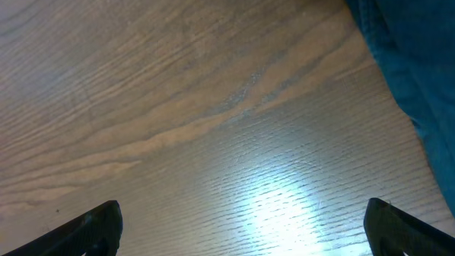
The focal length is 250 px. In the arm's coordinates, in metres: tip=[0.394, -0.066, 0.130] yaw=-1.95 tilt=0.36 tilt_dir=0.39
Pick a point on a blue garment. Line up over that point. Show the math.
Blue garment: at (423, 30)
Where the gripper would land: (280, 142)
Gap right in the picture ≈ 0.099 m
Gap up in the picture ≈ 0.090 m
Picture right, in the arm's axes = (cos(yaw), sin(yaw)) = (cos(-1.95), sin(-1.95)) = (-0.370, -0.929)
Picture up, in the arm's axes = (-sin(yaw), cos(yaw)) = (0.929, -0.370)
Move = gap right * picture right + gap up * picture up = 0.099 * (-0.370, -0.929) + 0.090 * (0.929, -0.370) = (0.047, -0.125) m
New position = tip + move = (0.394, -0.066) + (0.047, -0.125) = (0.441, -0.191) m
Distance to move = sqrt(0.047^2 + (-0.125)^2) = 0.134 m
Lined up to begin with (within 0.02 m)? 0.134 >= 0.02, so no
